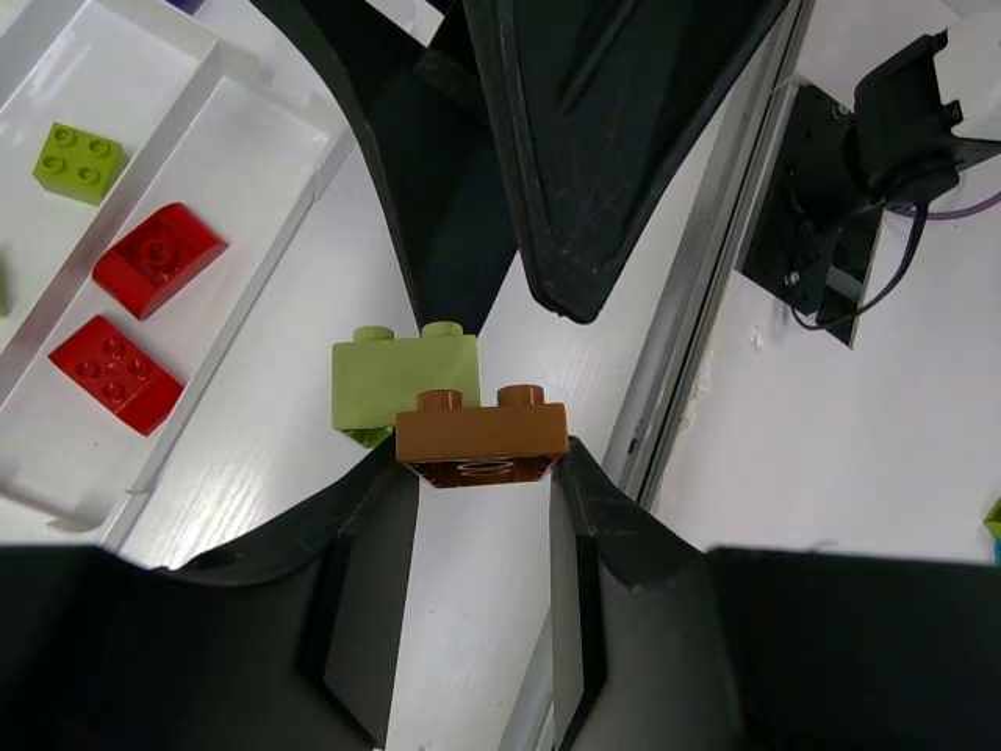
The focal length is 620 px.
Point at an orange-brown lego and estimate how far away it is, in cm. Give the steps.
Pixel: (457, 446)
Endpoints: (398, 442), (566, 430)
Size in pixels = sqrt((566 - 398)^2 + (442 - 430)^2) = 168 px
True size: about 3.1 cm
Depth = focal length * true size / size in pixels = 620 * 3.1 / 168 = 11.4 cm
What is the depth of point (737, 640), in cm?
3.3
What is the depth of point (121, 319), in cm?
32.8
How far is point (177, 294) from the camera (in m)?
0.339
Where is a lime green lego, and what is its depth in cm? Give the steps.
Pixel: (82, 165)
Endpoints: (68, 196), (91, 135)
Size in pixels = sqrt((91 - 68)^2 + (196 - 135)^2) = 65 px
True size: about 3.4 cm
Depth = focal length * true size / size in pixels = 620 * 3.4 / 65 = 32.4 cm
